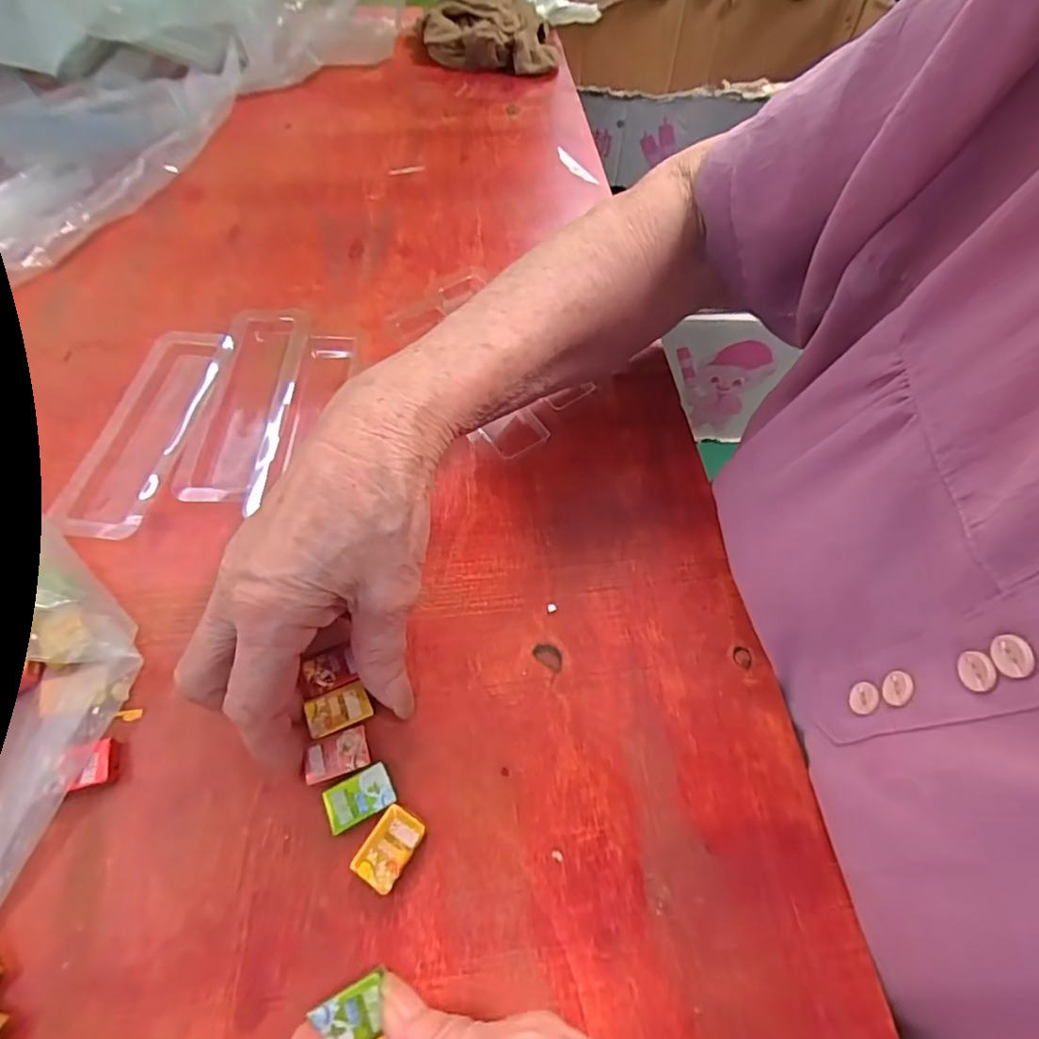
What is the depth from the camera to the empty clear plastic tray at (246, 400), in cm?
32.5
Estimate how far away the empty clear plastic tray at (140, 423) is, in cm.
31.2
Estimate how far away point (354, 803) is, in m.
0.222
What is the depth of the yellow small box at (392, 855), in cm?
21.8
